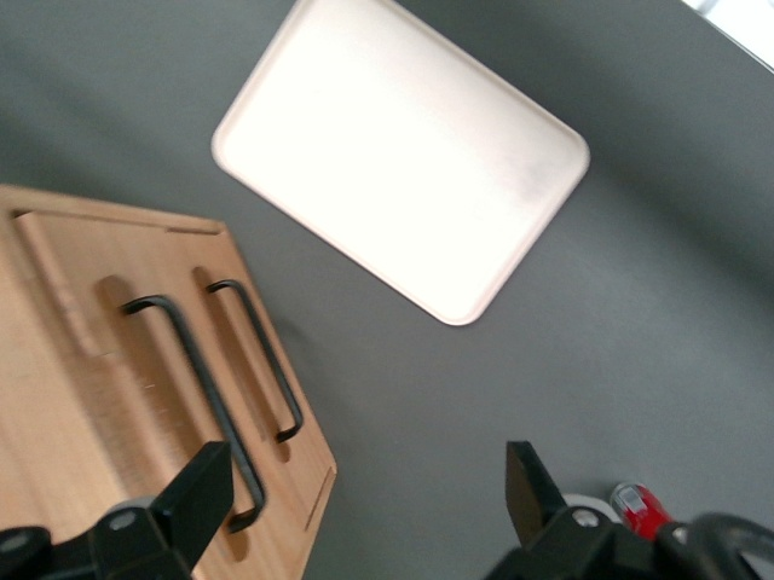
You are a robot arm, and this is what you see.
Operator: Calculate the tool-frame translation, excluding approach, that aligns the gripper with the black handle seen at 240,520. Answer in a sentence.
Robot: To center the black handle seen at 240,520 on the tool axis, the gripper moves 4 in left and 5 in down.
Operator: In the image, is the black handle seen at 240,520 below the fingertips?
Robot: Yes.
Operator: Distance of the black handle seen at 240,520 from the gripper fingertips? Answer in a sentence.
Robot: Measured from the fingertips, the black handle seen at 240,520 is 8 in away.
